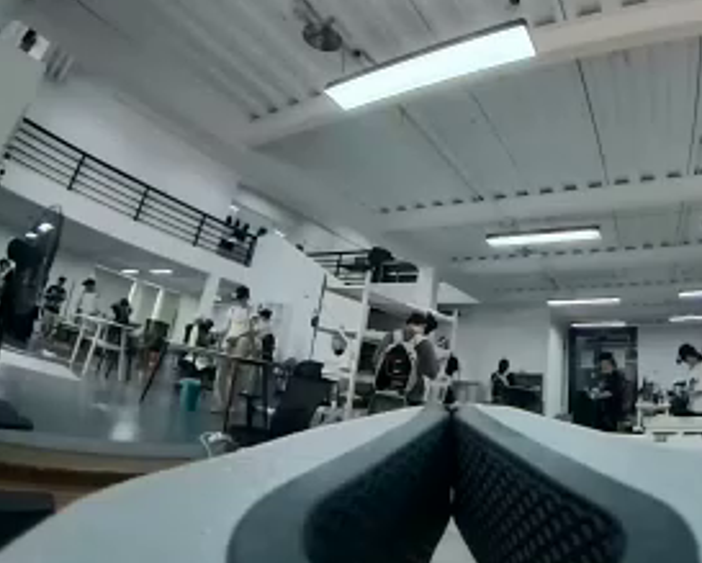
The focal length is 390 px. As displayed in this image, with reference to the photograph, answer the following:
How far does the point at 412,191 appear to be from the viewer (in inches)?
154.75

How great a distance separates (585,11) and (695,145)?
1.654 meters

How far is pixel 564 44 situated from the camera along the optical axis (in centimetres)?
149.2

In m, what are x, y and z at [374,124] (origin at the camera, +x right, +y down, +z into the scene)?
(0.151, -1.240, 2.924)

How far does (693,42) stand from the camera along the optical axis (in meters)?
1.324

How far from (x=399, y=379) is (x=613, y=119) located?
2701 mm

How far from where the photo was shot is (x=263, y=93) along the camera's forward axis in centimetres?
281.6

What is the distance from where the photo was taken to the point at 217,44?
2374 mm

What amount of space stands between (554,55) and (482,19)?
17.68 inches

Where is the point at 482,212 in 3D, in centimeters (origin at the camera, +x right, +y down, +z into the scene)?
(135.0, -71.2, 381.7)

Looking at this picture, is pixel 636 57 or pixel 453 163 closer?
pixel 636 57

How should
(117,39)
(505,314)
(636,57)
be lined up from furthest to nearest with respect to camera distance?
(505,314)
(117,39)
(636,57)

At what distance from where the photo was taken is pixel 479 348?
616.0cm

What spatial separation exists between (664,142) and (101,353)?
7.193 meters

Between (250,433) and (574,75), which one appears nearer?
(574,75)

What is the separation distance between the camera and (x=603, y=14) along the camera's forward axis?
1.376m

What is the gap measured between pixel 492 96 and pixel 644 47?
1.033 meters

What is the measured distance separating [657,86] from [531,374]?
189.57 inches

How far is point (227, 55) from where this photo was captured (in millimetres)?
2460

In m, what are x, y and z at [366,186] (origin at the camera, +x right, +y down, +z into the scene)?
(0.143, -0.995, 4.012)

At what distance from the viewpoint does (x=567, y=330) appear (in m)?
5.998

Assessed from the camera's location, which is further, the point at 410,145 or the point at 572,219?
the point at 572,219

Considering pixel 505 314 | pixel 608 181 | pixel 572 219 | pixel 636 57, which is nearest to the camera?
pixel 636 57
